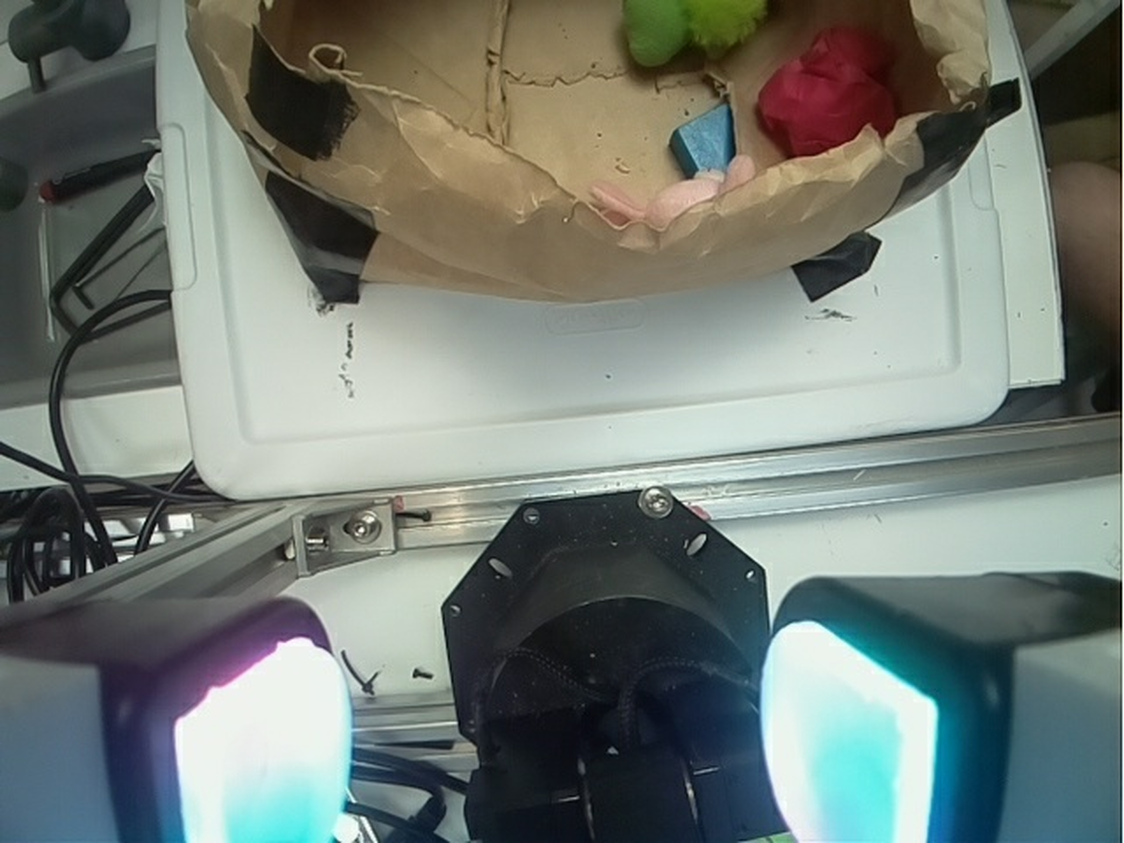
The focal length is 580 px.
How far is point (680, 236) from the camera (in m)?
0.166
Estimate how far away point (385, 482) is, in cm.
28.4
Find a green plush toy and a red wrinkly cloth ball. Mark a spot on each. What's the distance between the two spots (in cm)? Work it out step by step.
Green plush toy: at (661, 27), depth: about 24.8 cm
Red wrinkly cloth ball: at (829, 92), depth: about 23.0 cm
Offset across the image: about 7.7 cm
Depth offset = 24.8 - 23.0 = 1.8 cm
Straight-line distance = sqrt(offset across the image^2 + depth offset^2) = sqrt(7.7^2 + 1.8^2) = 7.9 cm
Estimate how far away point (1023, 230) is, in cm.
27.6
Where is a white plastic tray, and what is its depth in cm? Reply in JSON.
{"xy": [404, 387], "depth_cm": 28.4}
